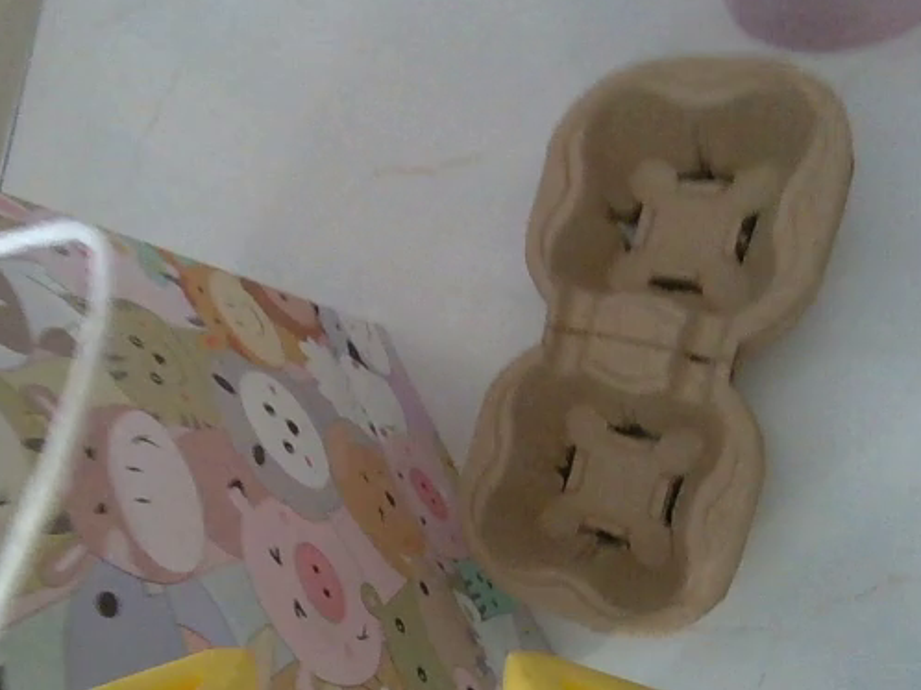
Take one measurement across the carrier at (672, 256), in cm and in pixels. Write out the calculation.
Physical size ~ 21.3 cm
Endpoints: (567, 616), (731, 57)
Apparent size = sqrt((731 - 567)**2 + (616 - 57)**2) = 583 px
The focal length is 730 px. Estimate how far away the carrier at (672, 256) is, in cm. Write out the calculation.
Distance = focal length * physical size / apparent size = 730 * 21.3 / 583 = 26.7 cm
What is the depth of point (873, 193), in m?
0.290
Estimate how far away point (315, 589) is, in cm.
22.4
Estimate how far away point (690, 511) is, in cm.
25.7
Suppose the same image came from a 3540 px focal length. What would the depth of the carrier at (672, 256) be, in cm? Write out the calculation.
Distance = focal length * physical size / apparent size = 3540 * 21.3 / 583 = 129.3 cm
